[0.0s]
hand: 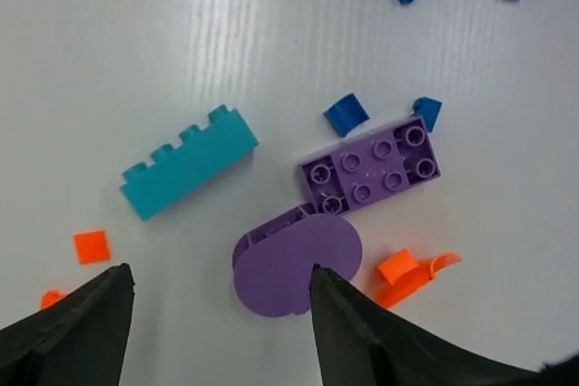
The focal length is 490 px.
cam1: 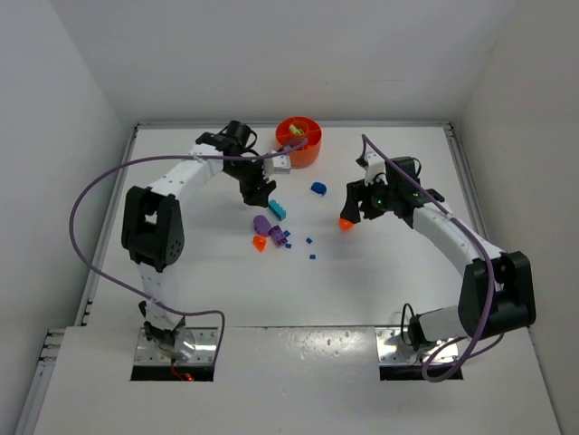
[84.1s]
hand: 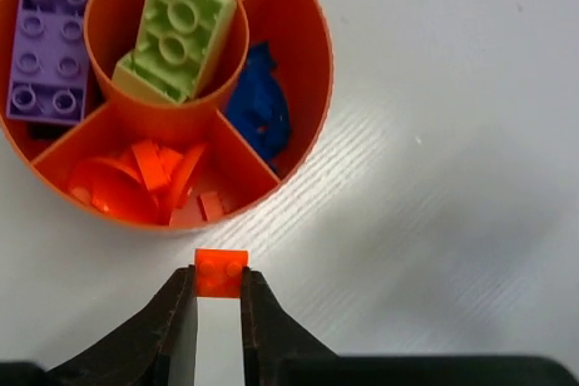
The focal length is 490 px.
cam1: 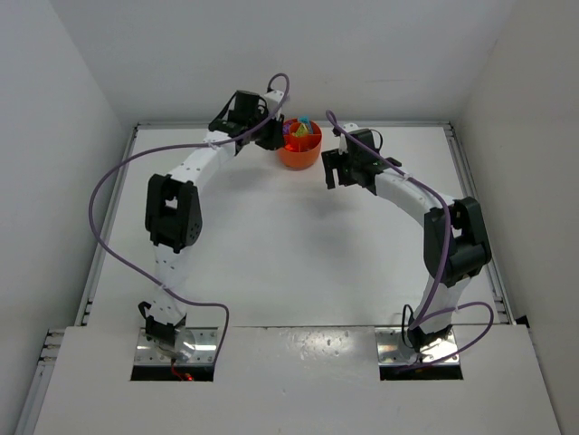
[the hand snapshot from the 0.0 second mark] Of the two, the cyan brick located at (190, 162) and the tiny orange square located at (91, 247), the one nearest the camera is the cyan brick.
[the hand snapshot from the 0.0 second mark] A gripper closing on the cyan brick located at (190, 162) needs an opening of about 0.021 m.
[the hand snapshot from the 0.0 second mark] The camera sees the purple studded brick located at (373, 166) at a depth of 0.234 m.
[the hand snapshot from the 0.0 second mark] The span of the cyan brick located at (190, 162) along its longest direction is 0.064 m.
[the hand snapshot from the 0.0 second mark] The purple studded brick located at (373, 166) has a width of 0.031 m.
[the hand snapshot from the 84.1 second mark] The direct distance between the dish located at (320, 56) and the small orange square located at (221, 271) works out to 0.135 m.
